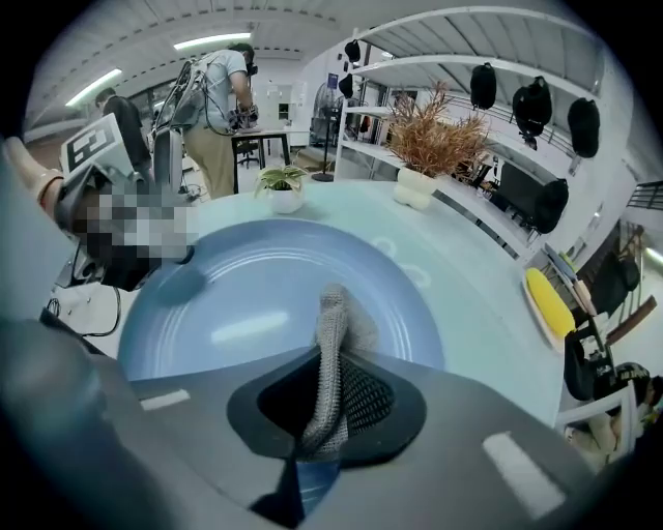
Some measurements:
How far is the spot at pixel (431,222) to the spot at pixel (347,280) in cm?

My estimate is 26.4 centimeters.

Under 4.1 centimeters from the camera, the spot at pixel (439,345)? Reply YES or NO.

NO

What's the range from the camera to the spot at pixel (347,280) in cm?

15.5 centimeters or so.

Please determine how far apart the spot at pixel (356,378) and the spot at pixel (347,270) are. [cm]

That's roughly 10.4 centimeters.

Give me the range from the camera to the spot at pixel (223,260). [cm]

About 15.0 centimeters.

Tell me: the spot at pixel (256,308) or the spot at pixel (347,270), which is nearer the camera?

The spot at pixel (256,308).

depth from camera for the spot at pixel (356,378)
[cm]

Maybe 7.3 centimeters.

